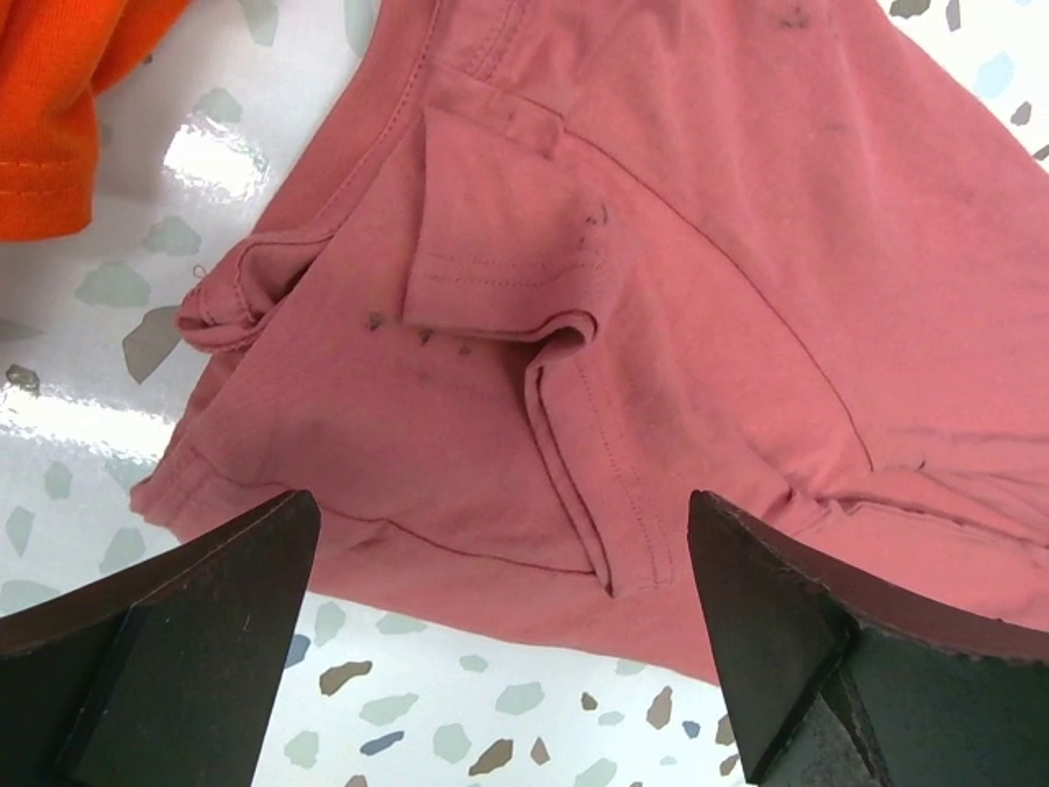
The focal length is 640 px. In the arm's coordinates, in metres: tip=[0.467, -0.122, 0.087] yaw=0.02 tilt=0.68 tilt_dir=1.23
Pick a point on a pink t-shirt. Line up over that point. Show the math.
Pink t-shirt: at (595, 261)
Going straight down, the gripper lands at: (465, 452)
Offset right in the image ≈ 0.034 m
Offset up in the image ≈ 0.055 m
Image right, in the arm's axes = (cos(yaw), sin(yaw)) = (cos(0.02), sin(0.02)) = (1.000, 0.020)
Image up, in the arm's axes = (-sin(yaw), cos(yaw)) = (-0.020, 1.000)
Move = offset right × image right + offset up × image up = 0.034 × (1.000, 0.020) + 0.055 × (-0.020, 1.000) = (0.033, 0.056) m
Goal = tip + move = (0.467, -0.122) + (0.033, 0.056) = (0.500, -0.066) m
Distance to move = √(0.033² + 0.056²) = 0.065 m
Lined up before the move (within 0.02 m)? 0.065 ≥ 0.02, so no
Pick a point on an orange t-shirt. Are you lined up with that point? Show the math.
Orange t-shirt: at (68, 50)
Going straight down, the gripper lands at: (465, 452)
Offset right in the image ≈ -0.082 m
Offset up in the image ≈ 0.096 m
Image right, in the arm's axes = (cos(yaw), sin(yaw)) = (cos(0.02), sin(0.02)) = (1.000, 0.020)
Image up, in the arm's axes = (-sin(yaw), cos(yaw)) = (-0.020, 1.000)
Move = offset right × image right + offset up × image up = -0.082 × (1.000, 0.020) + 0.096 × (-0.020, 1.000) = (-0.084, 0.094) m
Goal = tip + move = (0.467, -0.122) + (-0.084, 0.094) = (0.383, -0.028) m
Distance to move = √((-0.084)² + 0.094²) = 0.126 m
Lined up (within 0.02 m)? 0.126 ≥ 0.02, so no
